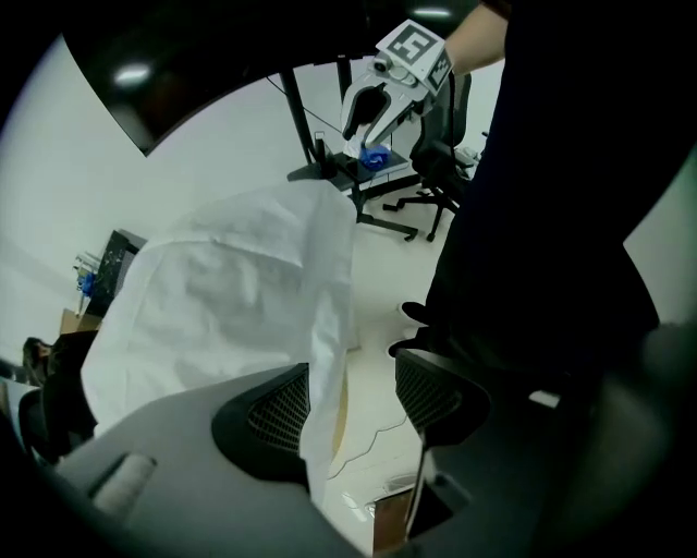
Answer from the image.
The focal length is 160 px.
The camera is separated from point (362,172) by 57.3 cm.
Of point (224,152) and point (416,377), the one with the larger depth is point (224,152).
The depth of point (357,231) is 120.2 cm.
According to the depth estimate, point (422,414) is 6.4 cm from the camera.
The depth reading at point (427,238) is 112.3 cm.
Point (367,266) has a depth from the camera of 108.5 cm.
